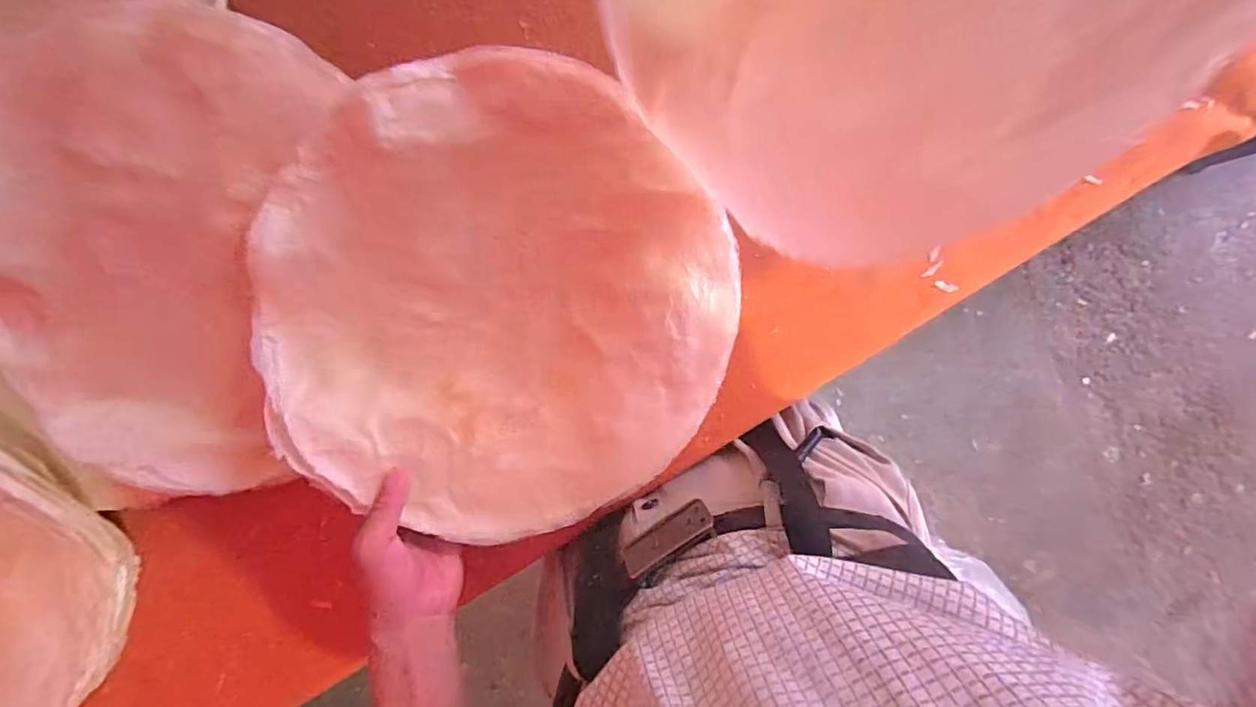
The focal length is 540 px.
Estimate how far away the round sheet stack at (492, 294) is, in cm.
41.0
